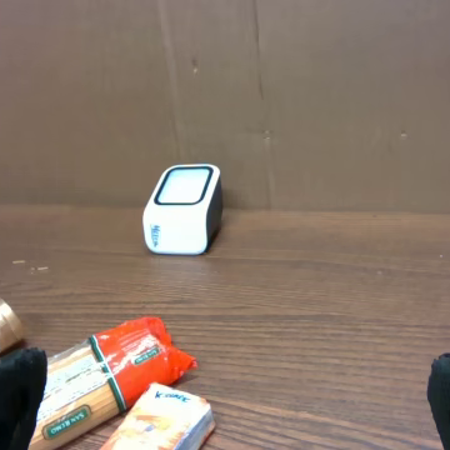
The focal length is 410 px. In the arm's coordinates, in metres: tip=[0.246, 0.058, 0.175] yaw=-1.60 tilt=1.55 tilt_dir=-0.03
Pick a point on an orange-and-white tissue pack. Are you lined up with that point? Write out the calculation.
Orange-and-white tissue pack: pixel (168, 424)
Going straight down, the gripper lands: below the picture
Gap right in the picture: about -0.063 m
Gap up in the picture: about 0.115 m
Picture right, in the arm's axes = (cos(yaw), sin(yaw)) = (cos(-1.60), sin(-1.60)) = (-0.029, -1.000)
Picture up, in the arm's axes = (-sin(yaw), cos(yaw)) = (1.000, -0.029)
Move = gap right * picture right + gap up * picture up = -0.063 * (-0.029, -1.000) + 0.115 * (1.000, -0.029) = (0.117, 0.060) m
New position = tip + move = (0.246, 0.058) + (0.117, 0.060) = (0.363, 0.118) m
Distance to move = sqrt(0.117^2 + 0.060^2) = 0.131 m
Lined up (within 0.02 m)? 0.131 >= 0.02, so no
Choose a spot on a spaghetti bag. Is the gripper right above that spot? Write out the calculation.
Spaghetti bag: pixel (104, 373)
Going straight down, the gripper lands: below the picture
Gap right in the picture: about -0.120 m
Gap up in the picture: about 0.161 m
Picture right, in the arm's axes = (cos(yaw), sin(yaw)) = (cos(-1.60), sin(-1.60)) = (-0.029, -1.000)
Picture up, in the arm's axes = (-sin(yaw), cos(yaw)) = (1.000, -0.029)
Move = gap right * picture right + gap up * picture up = -0.120 * (-0.029, -1.000) + 0.161 * (1.000, -0.029) = (0.164, 0.115) m
New position = tip + move = (0.246, 0.058) + (0.164, 0.115) = (0.410, 0.173) m
Distance to move = sqrt(0.164^2 + 0.115^2) = 0.200 m
Lined up (within 0.02 m)? 0.200 >= 0.02, so no
